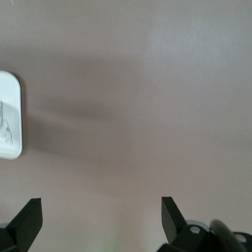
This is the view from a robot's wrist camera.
Input: sideways and vertical correction to aim the gripper at the tray at (x=10, y=105)? I need it in cm. Count right and up as positive.
Output: [-23.6, +7.4]
Input: Going 58 centimeters along the direction the fingers point: short of the tray at (x=10, y=105) still?
Output: nope
